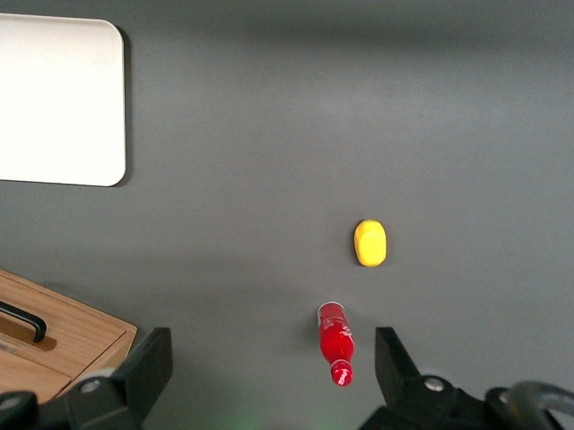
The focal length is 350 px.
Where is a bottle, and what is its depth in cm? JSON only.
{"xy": [335, 338], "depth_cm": 51.0}
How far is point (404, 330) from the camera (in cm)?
64.0
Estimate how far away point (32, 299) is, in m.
0.589
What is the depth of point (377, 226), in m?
0.573
